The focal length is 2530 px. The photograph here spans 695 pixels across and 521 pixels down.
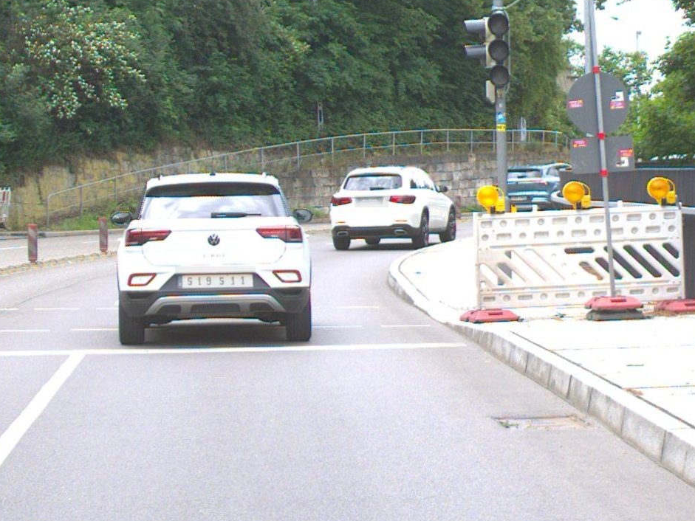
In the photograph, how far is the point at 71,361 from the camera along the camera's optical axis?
70.2 feet

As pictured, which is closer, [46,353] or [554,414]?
[554,414]

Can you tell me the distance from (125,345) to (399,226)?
85.8 feet

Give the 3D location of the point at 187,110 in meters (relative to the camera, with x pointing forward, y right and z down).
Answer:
(72.47, -4.57, -4.27)

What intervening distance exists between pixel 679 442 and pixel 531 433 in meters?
1.86

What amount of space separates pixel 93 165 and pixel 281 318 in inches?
1859

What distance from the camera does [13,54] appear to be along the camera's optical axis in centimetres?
6554

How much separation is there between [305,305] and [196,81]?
51.4 meters

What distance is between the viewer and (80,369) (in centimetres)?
2037

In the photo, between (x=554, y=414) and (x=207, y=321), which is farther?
(x=207, y=321)

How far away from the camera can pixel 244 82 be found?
7513 cm

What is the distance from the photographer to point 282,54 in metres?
76.9

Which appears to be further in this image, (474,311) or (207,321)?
(474,311)

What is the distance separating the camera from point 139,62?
228 ft

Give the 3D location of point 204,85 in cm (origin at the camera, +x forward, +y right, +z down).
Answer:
(7286, -413, -499)

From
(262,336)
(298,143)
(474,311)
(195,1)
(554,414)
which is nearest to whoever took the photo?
(554,414)

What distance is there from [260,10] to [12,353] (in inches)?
2099

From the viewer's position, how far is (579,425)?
15452 mm

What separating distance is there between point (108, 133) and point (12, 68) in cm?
516

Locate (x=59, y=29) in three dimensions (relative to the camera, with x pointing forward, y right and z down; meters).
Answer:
(67.85, -7.71, -6.16)

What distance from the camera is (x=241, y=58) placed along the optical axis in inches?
2945

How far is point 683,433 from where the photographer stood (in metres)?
13.2

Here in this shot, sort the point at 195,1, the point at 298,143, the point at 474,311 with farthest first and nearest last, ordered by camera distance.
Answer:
the point at 298,143 > the point at 195,1 > the point at 474,311
